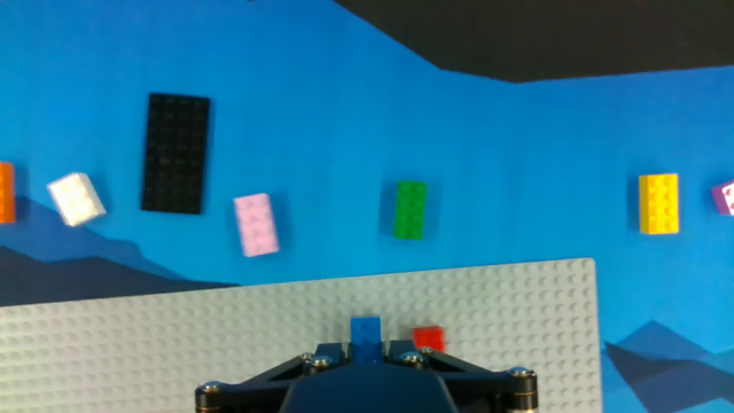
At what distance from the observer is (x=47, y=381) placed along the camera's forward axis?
0.283m

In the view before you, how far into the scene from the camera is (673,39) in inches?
11.29

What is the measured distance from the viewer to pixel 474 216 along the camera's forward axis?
0.942 ft

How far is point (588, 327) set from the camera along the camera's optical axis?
0.290 meters

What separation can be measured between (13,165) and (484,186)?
0.256 m

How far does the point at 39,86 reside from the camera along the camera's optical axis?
0.913 feet

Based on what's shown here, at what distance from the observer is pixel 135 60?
279 millimetres

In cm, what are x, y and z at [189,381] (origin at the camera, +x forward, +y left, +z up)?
(28.4, 9.9, -9.2)

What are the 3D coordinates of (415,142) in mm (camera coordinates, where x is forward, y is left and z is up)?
(285, -24, 39)

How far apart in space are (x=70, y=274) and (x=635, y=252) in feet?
1.022

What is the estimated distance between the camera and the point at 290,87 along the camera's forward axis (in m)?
0.282

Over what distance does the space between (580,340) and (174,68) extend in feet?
0.877

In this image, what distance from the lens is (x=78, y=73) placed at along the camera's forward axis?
27.9 cm

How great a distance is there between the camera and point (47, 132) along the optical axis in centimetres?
27.9

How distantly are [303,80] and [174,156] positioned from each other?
80 mm

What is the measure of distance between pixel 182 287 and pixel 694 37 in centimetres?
31.4

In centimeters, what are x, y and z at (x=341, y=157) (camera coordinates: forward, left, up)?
(28.4, 1.7, 3.1)

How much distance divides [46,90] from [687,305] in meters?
0.372
